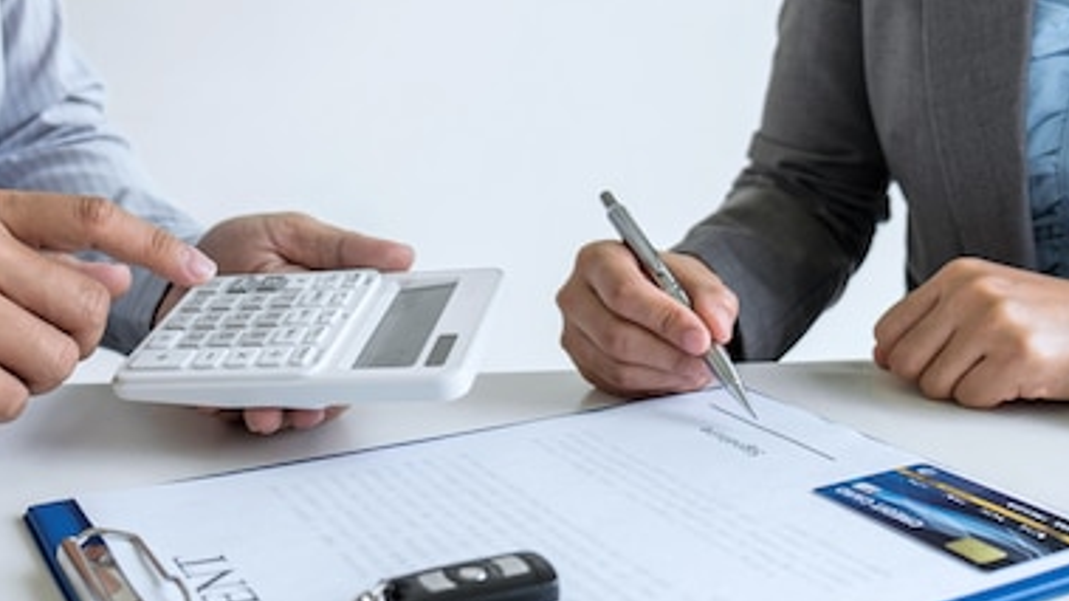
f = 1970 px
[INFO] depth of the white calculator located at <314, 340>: 713 mm
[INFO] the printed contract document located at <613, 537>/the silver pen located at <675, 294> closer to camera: the printed contract document
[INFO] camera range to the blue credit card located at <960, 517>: 638 mm
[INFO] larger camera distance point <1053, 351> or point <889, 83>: point <889, 83>
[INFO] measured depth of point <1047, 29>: 905 mm
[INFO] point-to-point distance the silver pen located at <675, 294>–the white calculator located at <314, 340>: 155 mm
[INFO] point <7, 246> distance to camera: 704 mm
